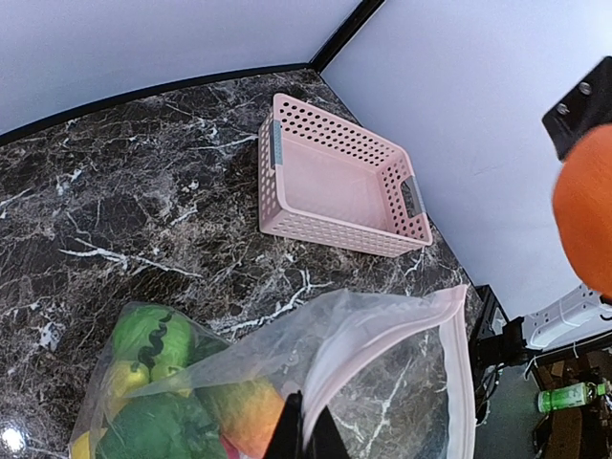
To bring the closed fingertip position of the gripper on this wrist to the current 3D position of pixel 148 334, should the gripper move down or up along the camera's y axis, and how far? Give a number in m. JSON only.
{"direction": "down", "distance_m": 0.035}

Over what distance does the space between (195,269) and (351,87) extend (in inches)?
24.14

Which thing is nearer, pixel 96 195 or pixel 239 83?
pixel 96 195

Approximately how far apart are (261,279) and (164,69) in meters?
0.36

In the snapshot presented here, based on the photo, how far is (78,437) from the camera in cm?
20.4

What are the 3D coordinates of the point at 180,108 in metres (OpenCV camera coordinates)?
(-0.182, -0.189, 0.461)

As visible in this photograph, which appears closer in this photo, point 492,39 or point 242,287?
point 242,287

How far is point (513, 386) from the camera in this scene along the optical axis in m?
0.64

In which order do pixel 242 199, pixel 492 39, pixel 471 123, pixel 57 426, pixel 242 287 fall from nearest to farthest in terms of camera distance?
pixel 57 426 < pixel 242 287 < pixel 242 199 < pixel 492 39 < pixel 471 123

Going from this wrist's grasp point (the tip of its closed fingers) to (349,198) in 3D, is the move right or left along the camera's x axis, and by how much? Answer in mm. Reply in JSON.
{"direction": "right", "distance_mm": 89}

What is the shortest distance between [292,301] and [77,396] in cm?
28.7

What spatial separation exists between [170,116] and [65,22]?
21.6 cm

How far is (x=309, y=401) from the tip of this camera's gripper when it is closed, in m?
0.01

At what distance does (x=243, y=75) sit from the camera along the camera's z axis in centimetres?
57.6

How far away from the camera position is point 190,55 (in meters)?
0.47

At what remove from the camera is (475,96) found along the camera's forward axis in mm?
588

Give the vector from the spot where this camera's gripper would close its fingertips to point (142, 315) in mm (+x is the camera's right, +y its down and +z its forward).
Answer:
(-144, 22, 176)

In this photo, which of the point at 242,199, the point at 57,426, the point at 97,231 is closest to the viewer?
the point at 57,426

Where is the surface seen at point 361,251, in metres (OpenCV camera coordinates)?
(0.107, 0.035, 0.539)

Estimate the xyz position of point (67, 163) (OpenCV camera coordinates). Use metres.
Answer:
(-0.284, -0.083, 0.330)

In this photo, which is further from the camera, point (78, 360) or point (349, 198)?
point (349, 198)

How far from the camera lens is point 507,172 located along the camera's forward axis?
2.013 ft

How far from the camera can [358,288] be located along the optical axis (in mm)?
501

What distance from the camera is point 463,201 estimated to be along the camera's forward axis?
711 mm

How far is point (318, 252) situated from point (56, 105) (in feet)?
1.43

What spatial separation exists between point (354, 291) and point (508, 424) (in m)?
0.56

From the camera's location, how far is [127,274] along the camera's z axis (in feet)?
1.07
